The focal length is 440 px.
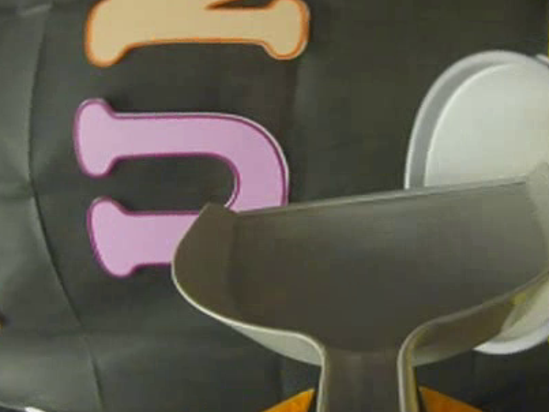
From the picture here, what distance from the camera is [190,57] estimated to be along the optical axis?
1.565 ft

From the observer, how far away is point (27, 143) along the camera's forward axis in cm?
47.8

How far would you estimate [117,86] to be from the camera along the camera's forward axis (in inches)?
18.69

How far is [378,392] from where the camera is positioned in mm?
90

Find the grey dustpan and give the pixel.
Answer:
(380, 262)

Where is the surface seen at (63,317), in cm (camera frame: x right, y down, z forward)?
(-30.4, 16.5, 54.4)

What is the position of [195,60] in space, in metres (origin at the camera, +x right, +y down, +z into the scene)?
(-0.098, -0.190, 0.479)

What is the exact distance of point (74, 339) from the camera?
1.807 ft

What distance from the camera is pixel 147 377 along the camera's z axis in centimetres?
55.5

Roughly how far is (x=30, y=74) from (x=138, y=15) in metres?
0.153

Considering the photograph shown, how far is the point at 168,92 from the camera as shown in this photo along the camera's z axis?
1.594 feet

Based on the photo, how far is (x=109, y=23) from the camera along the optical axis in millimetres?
450
